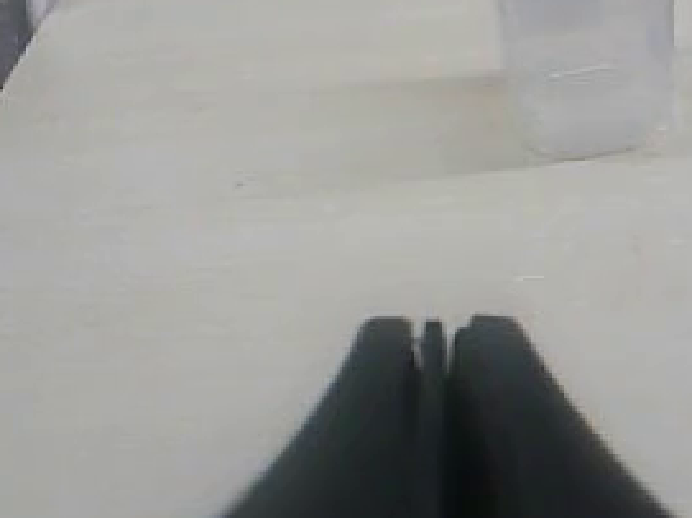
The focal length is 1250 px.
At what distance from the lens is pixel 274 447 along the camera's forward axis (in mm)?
383

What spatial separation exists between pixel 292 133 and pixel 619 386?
20.0 centimetres

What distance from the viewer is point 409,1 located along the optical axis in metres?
0.60

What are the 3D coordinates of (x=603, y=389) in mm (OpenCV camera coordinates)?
(77, 39, 377)

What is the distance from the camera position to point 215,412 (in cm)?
40.1

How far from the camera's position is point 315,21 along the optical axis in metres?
0.60

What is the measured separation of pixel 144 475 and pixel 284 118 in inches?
7.62

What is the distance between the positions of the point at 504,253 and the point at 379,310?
0.05 meters

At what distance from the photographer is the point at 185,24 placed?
0.62m

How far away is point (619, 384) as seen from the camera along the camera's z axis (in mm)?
377

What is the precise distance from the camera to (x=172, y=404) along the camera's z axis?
40.8 centimetres

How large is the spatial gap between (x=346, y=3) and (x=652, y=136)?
0.642 ft

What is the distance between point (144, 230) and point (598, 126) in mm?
176

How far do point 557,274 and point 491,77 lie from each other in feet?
0.45

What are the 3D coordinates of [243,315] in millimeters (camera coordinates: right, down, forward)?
(-34, 19, 435)

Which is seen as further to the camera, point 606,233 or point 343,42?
point 343,42

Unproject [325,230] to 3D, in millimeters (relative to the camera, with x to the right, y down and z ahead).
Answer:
(-7, -10, 464)

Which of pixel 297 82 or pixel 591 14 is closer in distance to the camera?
pixel 591 14

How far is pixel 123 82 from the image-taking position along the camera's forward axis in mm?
579

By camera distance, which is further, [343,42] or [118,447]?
[343,42]

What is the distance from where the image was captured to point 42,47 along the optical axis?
62.3cm
